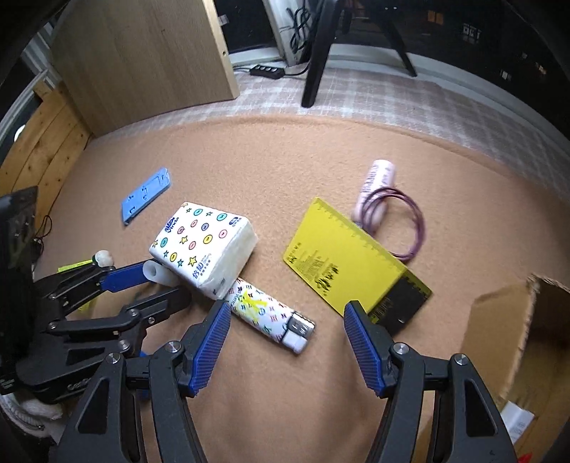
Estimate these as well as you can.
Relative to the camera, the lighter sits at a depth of 0.134 meters.
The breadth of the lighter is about 0.023 meters.
